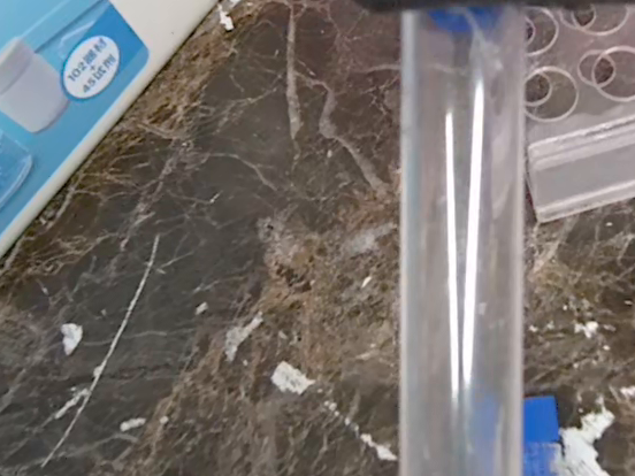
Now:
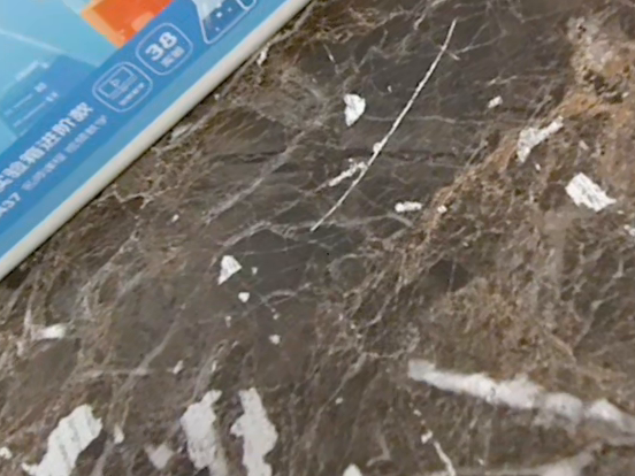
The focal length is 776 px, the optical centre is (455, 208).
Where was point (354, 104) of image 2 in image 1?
[72, 332]
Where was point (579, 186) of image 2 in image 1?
[282, 374]
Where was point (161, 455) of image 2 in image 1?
out of view
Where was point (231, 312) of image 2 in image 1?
out of view
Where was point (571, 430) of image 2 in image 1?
out of view
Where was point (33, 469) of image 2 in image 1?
out of view
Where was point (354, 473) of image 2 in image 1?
out of view
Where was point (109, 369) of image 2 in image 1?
out of view
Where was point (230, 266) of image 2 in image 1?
out of view
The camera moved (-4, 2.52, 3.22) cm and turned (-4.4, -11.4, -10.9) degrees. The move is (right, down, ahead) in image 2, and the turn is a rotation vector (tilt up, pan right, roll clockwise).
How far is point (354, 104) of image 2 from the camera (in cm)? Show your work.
In image 1: (72, 332)
Lens distortion: small, but non-square pixels can throw off triangulation
Depth by eye ≈ 21.2 cm
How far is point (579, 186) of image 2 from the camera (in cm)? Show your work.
In image 1: (282, 374)
Lens distortion: small, but non-square pixels can throw off triangulation
Depth by eye ≈ 18.8 cm
